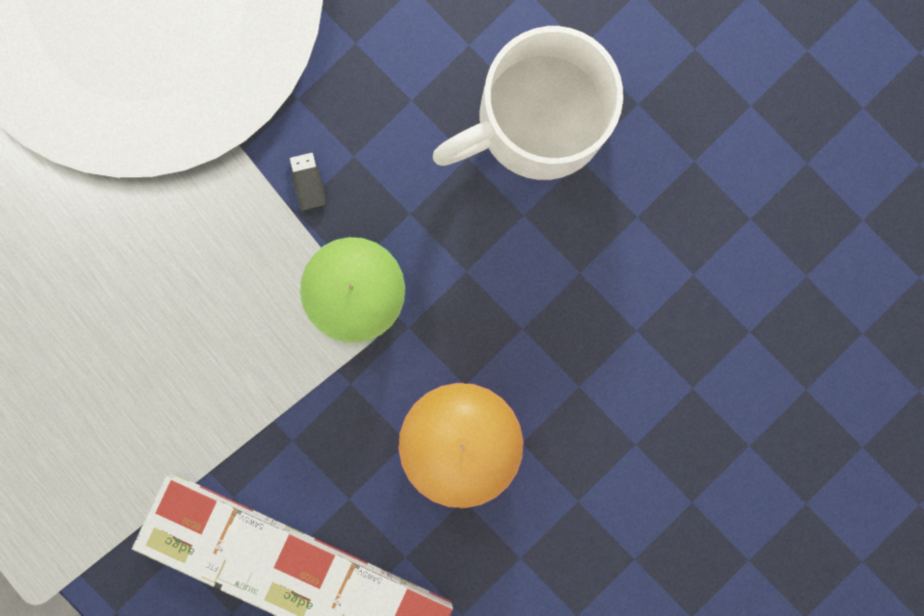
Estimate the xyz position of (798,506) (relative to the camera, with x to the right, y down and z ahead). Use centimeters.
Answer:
(20.8, 12.3, 114.3)

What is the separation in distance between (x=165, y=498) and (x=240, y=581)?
66mm

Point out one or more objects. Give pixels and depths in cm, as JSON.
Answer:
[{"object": "mug", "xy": [544, 105], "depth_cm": 114.5}, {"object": "plug", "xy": [307, 183], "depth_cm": 113.4}]

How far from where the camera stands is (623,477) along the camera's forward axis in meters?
1.141

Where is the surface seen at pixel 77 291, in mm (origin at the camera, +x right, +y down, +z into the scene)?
(-236, -10, 1136)

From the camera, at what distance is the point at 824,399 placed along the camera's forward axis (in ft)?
3.760

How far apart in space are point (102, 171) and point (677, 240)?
355 millimetres

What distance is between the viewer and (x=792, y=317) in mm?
1148

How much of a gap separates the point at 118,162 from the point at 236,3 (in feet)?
0.404

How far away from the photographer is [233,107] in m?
1.128

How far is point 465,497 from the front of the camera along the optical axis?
42.58 inches

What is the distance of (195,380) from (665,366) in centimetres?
29.0

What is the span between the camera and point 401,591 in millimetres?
1092

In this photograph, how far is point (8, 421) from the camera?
113.1cm

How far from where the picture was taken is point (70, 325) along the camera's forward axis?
1.135 meters
